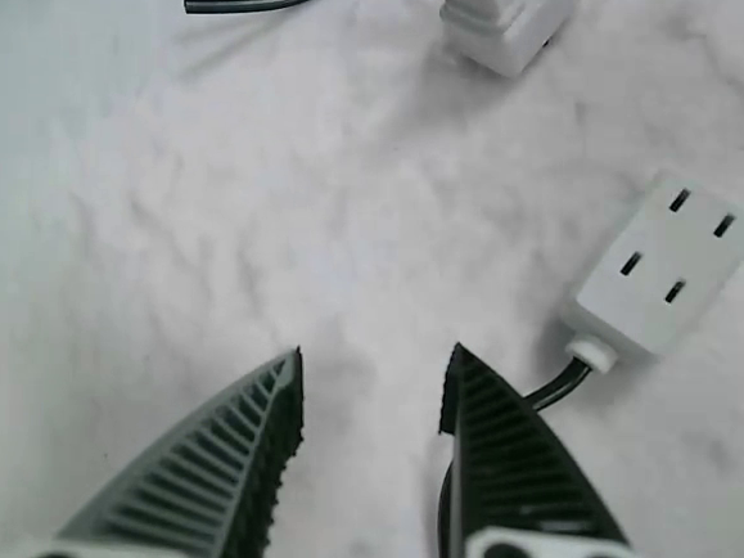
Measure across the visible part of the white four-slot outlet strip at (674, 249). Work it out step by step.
True size ≈ 4.7 cm
Edges: (605, 342), (716, 195)
Size in the image = √((716 − 605)² + (342 − 195)²) = 184 px
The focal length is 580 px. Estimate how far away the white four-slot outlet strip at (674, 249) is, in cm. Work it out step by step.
Distance from the camera = focal length × true size / size in the image = 580 × 4.7 / 184 = 14.8 cm
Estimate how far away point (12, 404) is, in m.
0.197
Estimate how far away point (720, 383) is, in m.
0.151
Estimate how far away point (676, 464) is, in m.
0.147
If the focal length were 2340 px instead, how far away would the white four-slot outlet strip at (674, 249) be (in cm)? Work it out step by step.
Distance from the camera = focal length × true size / size in the image = 2340 × 4.7 / 184 = 59.8 cm
